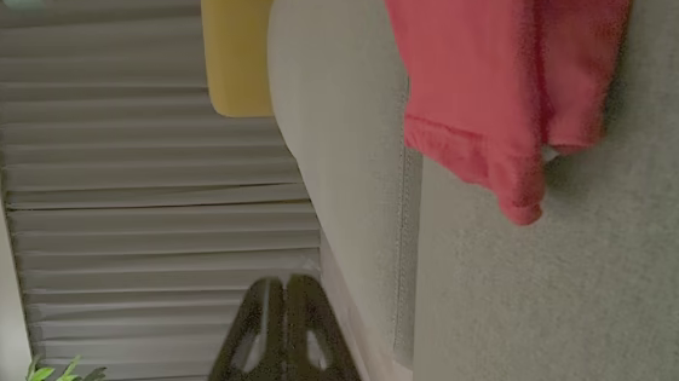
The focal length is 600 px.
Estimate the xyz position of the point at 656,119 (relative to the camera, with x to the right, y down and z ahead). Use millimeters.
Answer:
(85, -19, 170)

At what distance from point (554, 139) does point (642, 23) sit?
1.49 inches

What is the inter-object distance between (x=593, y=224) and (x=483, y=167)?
0.051m

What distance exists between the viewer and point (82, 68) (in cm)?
352.6

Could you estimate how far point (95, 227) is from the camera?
377.8 centimetres

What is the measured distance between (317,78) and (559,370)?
81.3 cm

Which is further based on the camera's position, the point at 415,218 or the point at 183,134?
the point at 183,134

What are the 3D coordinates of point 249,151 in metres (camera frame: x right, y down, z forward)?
(-0.572, -0.245, 3.794)

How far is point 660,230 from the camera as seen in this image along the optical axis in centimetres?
16.7

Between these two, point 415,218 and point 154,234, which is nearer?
point 415,218

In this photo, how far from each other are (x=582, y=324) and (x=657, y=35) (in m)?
0.090

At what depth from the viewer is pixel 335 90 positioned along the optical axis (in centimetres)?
78.8

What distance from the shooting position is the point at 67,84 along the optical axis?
11.595ft

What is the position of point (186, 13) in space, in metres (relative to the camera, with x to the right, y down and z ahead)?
(-0.899, -1.035, 3.537)

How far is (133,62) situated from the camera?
355.6 centimetres

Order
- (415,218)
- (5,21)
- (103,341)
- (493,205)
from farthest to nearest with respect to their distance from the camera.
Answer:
(103,341) > (5,21) > (415,218) > (493,205)

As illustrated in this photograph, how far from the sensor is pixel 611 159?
188 millimetres

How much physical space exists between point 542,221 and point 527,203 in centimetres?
2.8

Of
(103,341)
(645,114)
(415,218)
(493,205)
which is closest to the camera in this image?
(645,114)

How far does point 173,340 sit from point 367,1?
381.8cm

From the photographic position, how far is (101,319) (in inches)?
155.26

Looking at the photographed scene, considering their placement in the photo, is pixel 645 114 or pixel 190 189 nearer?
pixel 645 114

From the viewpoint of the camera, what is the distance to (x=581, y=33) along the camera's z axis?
182 mm
